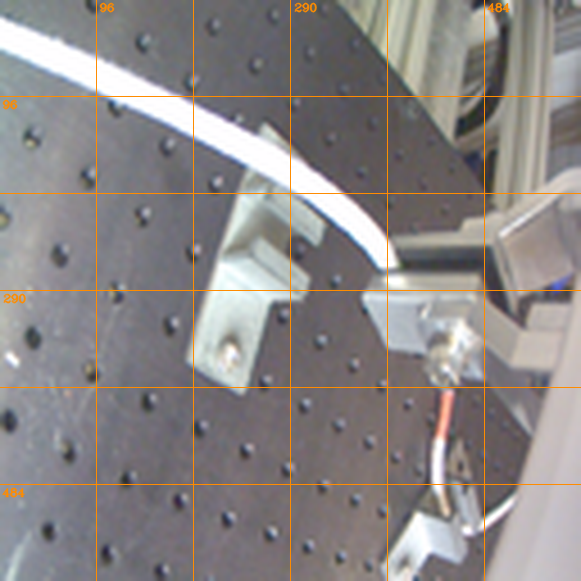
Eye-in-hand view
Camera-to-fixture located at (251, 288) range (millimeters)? 210mm
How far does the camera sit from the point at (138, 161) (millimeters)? 184mm
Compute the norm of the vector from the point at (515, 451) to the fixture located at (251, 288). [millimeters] 272mm
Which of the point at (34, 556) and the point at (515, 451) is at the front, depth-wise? the point at (34, 556)
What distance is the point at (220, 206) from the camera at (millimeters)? 205mm
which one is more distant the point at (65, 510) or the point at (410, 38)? the point at (410, 38)
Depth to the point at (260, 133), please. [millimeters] 215mm
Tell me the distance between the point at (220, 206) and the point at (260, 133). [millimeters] 33mm
